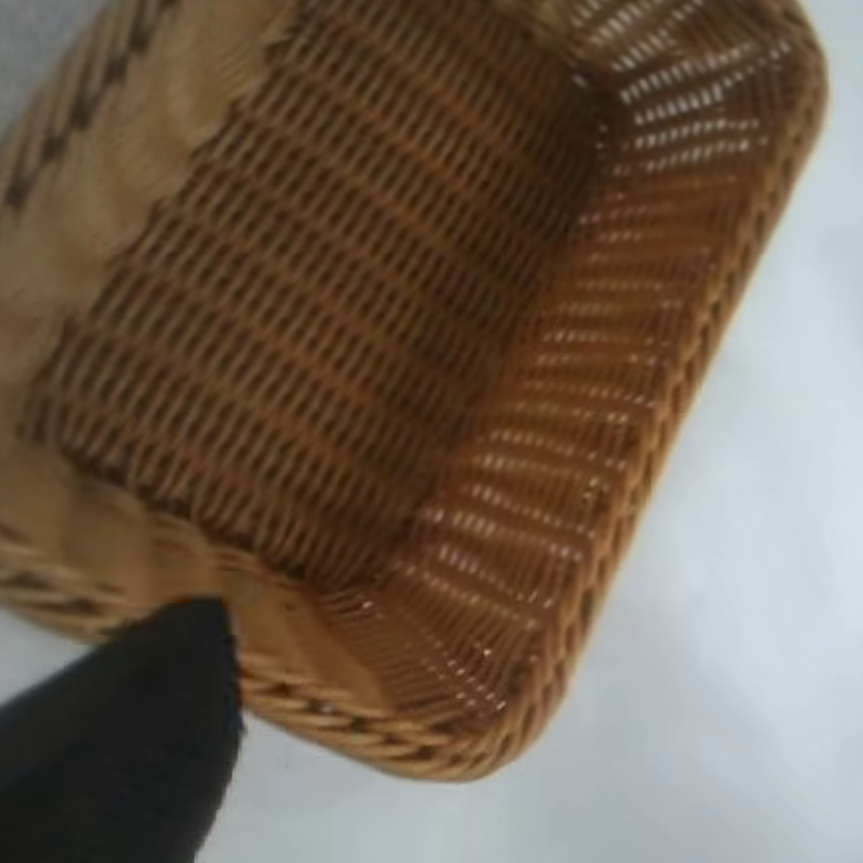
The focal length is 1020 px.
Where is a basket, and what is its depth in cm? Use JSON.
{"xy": [336, 302], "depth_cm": 33.8}
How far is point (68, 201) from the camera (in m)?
0.234
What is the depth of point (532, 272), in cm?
38.0
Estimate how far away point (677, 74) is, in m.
0.374
